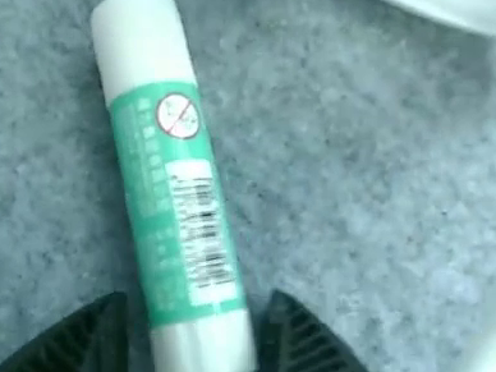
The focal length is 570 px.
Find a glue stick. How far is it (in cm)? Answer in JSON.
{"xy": [168, 202], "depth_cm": 11.6}
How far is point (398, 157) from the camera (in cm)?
13.5
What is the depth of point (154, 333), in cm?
11.6
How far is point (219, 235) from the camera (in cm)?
11.7
